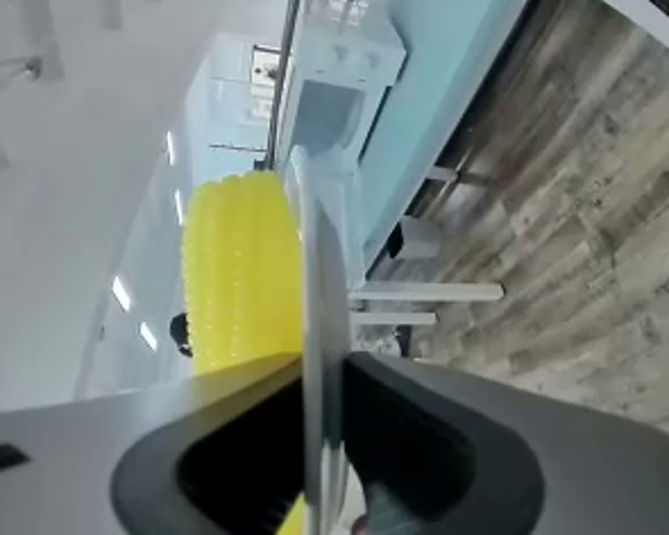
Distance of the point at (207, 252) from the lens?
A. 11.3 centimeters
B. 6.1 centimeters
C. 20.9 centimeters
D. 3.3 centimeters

A

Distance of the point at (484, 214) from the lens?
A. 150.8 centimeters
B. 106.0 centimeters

A

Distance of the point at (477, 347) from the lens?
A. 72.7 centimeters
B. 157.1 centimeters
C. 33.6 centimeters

B

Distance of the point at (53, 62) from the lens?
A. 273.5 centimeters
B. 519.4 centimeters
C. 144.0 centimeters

A

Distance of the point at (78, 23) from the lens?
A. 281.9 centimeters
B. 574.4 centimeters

A

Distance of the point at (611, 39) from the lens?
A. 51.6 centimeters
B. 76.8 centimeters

B

